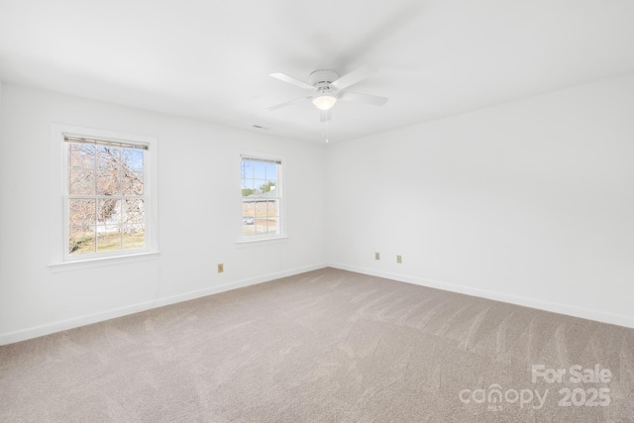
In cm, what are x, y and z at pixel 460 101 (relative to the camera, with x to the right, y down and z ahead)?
(168, -129, 327)

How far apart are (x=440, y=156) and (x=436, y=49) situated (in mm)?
2040

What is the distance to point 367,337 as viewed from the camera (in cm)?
261

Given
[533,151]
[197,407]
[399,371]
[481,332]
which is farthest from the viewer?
[533,151]

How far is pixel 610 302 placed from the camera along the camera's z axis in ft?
9.20

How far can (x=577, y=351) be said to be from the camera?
7.54ft

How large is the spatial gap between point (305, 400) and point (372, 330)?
45.7 inches

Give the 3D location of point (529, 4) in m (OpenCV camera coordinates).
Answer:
(1.32, -1.28, 1.73)

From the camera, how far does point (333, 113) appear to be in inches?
142

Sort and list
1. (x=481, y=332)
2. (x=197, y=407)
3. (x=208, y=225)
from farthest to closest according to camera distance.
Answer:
(x=208, y=225)
(x=481, y=332)
(x=197, y=407)

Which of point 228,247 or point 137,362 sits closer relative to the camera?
point 137,362

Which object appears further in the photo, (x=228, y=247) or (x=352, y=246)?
(x=352, y=246)

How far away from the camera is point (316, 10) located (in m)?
1.73

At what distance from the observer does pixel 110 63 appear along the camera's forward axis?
2305mm

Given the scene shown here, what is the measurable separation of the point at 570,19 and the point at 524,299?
111 inches

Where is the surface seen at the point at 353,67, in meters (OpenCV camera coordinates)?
(0.31, -1.24, 2.41)

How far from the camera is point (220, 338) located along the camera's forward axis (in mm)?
2621

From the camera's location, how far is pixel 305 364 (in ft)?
7.16

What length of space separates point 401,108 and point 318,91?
147 centimetres

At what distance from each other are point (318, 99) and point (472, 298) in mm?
3084

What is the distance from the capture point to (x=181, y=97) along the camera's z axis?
3.02 metres

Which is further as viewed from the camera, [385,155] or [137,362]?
[385,155]

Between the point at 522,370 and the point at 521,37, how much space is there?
2449mm
